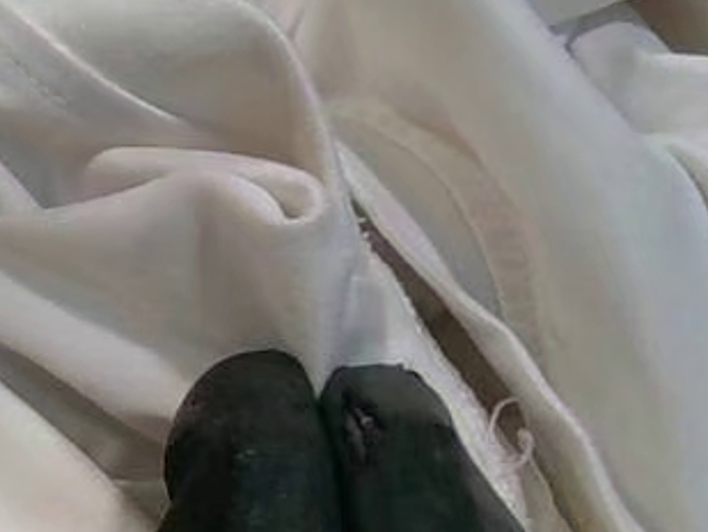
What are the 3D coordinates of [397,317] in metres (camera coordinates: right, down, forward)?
(0.005, 0.006, 0.111)

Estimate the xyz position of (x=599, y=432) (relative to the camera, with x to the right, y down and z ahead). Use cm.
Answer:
(2.9, 2.0, 11.4)

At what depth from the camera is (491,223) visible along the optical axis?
0.121m

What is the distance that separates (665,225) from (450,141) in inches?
1.13

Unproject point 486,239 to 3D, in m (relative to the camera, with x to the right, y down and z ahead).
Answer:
(0.017, -0.003, 0.121)

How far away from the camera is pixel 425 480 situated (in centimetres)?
7.1

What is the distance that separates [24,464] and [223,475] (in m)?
0.043

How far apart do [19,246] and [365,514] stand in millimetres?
64

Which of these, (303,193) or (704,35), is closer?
(303,193)

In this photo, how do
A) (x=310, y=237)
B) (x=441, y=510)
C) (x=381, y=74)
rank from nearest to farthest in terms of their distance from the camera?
(x=441, y=510) < (x=310, y=237) < (x=381, y=74)

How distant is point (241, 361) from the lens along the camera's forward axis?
0.315 feet

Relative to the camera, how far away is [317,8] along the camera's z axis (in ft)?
0.485

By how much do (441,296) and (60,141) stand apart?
53 millimetres

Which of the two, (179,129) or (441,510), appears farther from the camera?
(179,129)

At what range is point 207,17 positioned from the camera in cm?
11.4

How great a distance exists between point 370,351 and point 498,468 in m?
0.021

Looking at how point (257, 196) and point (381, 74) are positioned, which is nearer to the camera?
point (257, 196)

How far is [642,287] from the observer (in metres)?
0.114

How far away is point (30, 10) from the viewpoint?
12.1 centimetres

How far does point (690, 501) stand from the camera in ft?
0.359

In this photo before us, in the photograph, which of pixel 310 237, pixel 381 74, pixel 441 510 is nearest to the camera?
pixel 441 510

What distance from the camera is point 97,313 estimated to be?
0.108 metres

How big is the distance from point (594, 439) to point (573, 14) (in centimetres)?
7.0
